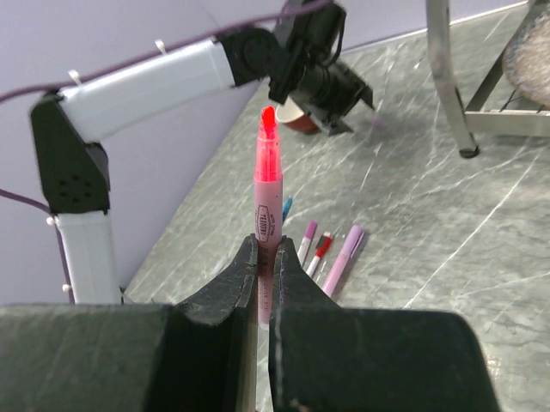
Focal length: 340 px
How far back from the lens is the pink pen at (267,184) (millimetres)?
122 mm.
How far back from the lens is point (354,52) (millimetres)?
773 mm.
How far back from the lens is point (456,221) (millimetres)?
400 mm.
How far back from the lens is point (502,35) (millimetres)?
526 mm.
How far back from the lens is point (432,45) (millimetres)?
344 mm.
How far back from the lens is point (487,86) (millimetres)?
415 mm.
